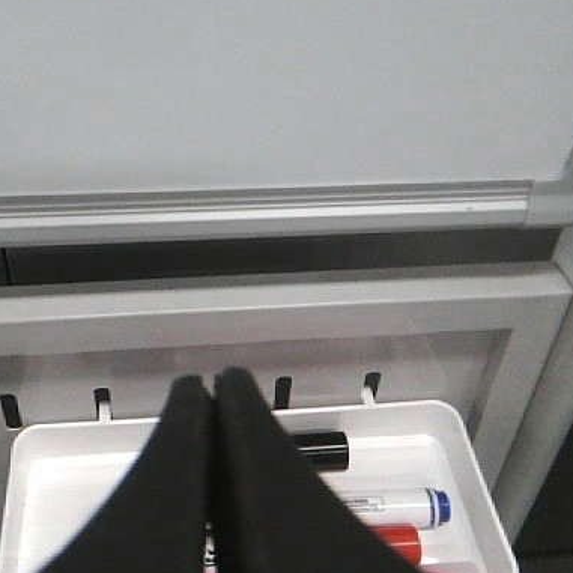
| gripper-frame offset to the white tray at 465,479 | Right by 4.3 inches, down by 5.7 inches, forward by 6.4 inches. |
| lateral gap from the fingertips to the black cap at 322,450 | Right by 2.0 inches. |
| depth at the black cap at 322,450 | 13.2 inches. |
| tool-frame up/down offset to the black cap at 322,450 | Down by 5.6 inches. |
